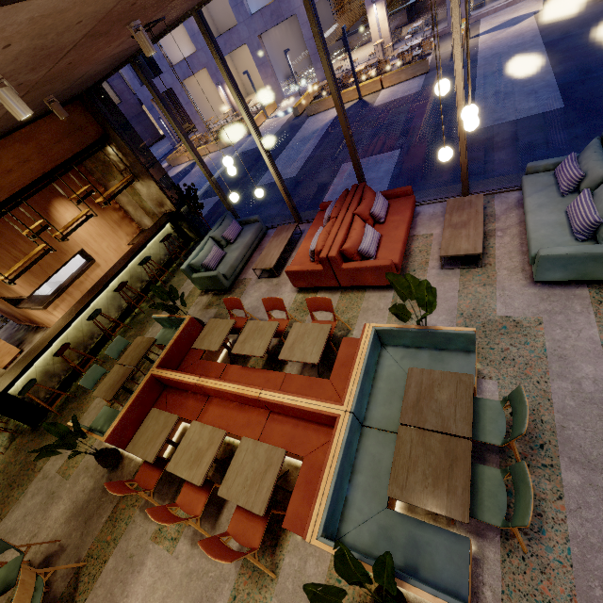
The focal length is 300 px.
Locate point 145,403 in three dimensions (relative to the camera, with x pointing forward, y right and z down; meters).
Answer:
(5.04, -2.61, 1.71)

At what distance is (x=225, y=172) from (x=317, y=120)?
5.49 meters

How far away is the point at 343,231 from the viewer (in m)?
5.55

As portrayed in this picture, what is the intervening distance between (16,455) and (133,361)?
379 centimetres

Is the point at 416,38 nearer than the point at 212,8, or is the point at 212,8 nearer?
the point at 416,38

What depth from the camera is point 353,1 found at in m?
21.5

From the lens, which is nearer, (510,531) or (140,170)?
(510,531)

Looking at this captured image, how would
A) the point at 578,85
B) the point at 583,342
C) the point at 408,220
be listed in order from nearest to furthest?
the point at 583,342 < the point at 408,220 < the point at 578,85

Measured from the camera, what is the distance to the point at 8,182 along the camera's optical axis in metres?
6.46

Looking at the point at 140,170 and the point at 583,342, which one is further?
the point at 140,170

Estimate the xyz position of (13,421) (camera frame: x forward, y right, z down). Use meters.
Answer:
(7.46, -7.12, 2.97)

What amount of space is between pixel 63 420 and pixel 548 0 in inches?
902

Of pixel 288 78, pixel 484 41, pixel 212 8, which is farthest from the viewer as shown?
pixel 212 8

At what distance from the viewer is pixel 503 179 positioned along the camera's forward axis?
6.03 metres

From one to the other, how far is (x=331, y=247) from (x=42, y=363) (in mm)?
7249

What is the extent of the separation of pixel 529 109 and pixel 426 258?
21.0 ft

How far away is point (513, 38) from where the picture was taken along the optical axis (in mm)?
12047

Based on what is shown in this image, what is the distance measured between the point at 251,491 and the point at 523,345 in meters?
3.68

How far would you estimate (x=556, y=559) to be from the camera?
2.55 meters

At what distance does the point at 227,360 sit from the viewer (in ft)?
19.0

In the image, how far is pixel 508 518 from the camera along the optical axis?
2.83m

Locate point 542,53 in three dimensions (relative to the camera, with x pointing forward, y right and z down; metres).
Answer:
(10.05, 8.03, -8.28)

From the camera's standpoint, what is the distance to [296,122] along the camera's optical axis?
17062 millimetres
